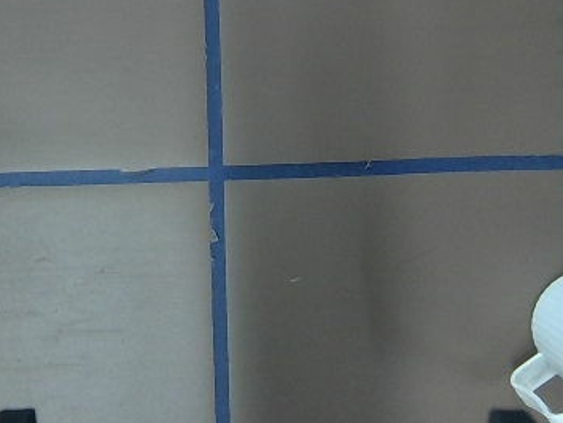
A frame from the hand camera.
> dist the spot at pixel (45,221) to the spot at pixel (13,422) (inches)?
Approx. 14.5 inches.
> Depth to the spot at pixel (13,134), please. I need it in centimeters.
Approx. 47.6 centimeters.
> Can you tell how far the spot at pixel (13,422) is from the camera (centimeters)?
Approx. 13.6 centimeters.
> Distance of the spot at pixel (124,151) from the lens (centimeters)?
Approx. 48.5 centimeters.
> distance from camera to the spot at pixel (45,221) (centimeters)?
Approx. 48.6 centimeters.
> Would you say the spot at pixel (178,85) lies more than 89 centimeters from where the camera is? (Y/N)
N.
